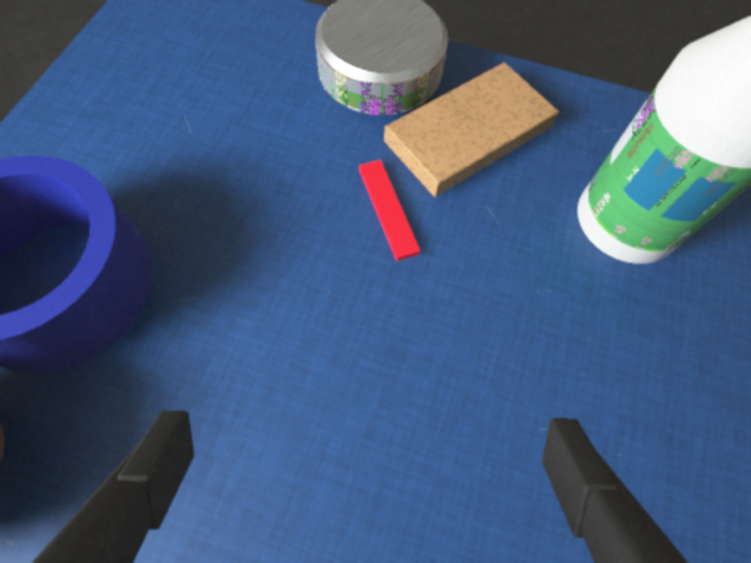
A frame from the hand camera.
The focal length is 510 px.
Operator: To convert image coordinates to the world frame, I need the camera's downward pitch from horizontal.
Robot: 65 deg.
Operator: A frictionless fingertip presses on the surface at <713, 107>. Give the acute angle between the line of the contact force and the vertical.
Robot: 59 deg.
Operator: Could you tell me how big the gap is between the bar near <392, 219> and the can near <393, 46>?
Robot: 3.7 centimeters.
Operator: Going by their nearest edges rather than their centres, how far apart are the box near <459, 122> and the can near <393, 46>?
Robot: 0.8 centimeters.
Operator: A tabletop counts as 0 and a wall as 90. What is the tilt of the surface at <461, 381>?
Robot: 0 deg.
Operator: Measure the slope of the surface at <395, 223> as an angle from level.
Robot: 0 deg.
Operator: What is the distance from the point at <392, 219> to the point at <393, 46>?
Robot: 11.1 centimeters.
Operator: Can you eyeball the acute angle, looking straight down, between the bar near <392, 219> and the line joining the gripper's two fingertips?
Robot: 70 deg.
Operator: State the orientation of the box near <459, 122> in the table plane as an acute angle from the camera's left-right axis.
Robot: 36 deg.
